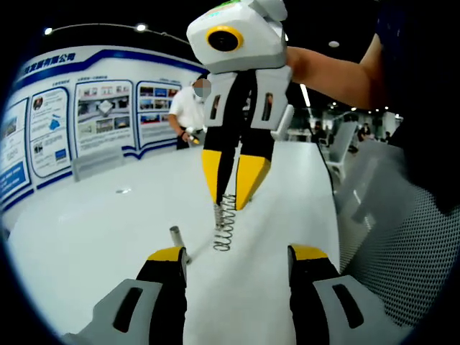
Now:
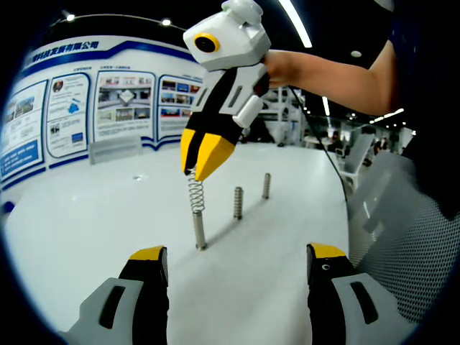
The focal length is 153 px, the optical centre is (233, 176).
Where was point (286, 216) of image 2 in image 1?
[272, 217]
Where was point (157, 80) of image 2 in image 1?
[134, 87]
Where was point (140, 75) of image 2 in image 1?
[117, 83]
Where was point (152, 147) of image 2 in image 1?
[134, 156]
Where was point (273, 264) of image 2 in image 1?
[262, 270]
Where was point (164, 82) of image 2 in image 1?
[141, 88]
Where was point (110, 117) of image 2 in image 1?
[90, 130]
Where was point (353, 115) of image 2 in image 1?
[334, 104]
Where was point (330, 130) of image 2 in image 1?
[312, 120]
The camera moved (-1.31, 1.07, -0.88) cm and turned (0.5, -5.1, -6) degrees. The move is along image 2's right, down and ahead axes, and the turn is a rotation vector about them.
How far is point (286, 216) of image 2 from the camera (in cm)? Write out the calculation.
Match in image 1: (272, 217)
Lens distortion: small
Without the rotation = (272, 217) rotated by (-0.5, 5.1, 6) degrees = (282, 224)
Shift in y = 224 - 216 = 8 px, too small to triangulate
Depth ≈ 27.4 cm
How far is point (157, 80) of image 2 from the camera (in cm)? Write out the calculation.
Match in image 1: (134, 87)
Lens distortion: too large to triangulate
Depth ≈ 176.7 cm
